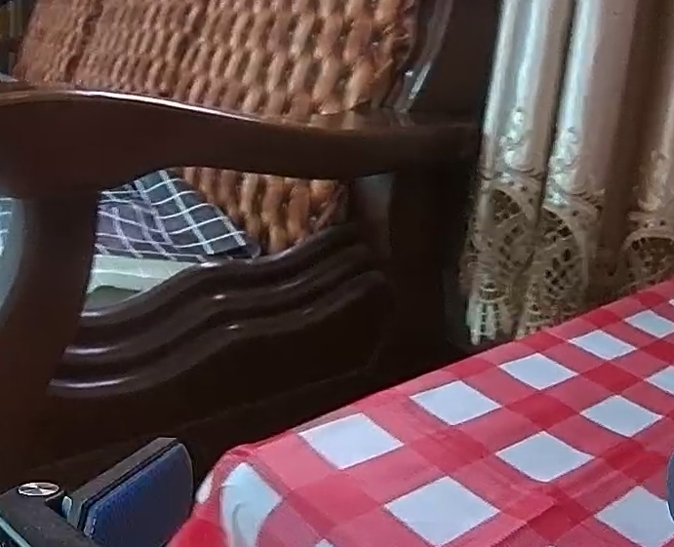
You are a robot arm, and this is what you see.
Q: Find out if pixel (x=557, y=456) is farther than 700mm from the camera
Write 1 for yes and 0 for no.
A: 0
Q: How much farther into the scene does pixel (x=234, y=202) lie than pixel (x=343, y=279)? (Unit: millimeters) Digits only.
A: 154
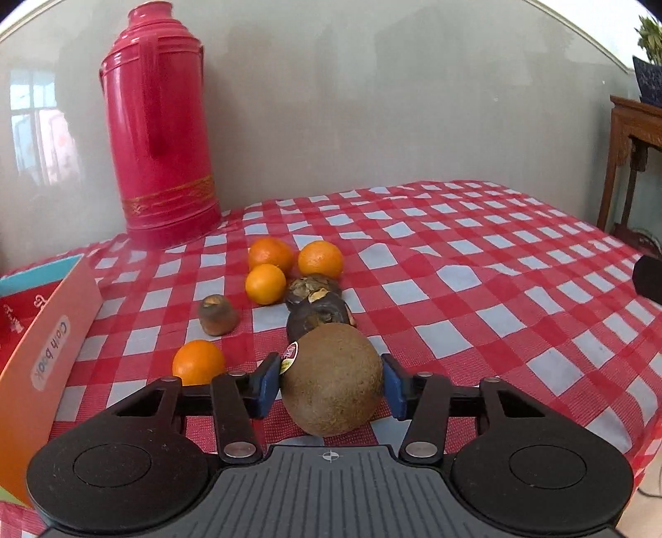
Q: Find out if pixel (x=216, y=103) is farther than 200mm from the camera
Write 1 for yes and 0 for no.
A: 1
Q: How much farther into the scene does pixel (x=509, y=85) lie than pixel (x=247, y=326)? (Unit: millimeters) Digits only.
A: 294
